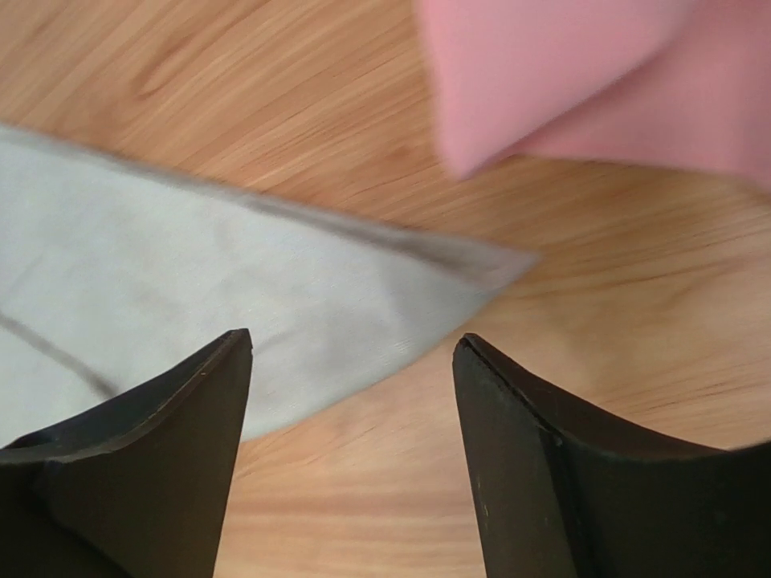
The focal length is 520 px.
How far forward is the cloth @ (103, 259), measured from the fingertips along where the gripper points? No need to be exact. Approx. 0.13 m.
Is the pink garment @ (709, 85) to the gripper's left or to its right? Right.
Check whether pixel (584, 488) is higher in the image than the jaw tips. No.
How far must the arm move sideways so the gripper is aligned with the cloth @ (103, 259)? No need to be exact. From here, 0.15 m left.
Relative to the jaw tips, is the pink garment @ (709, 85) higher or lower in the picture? In the picture, the pink garment @ (709, 85) appears higher than the jaw tips.
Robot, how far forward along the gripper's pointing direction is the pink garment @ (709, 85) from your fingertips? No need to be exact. That'd be 0.06 m.
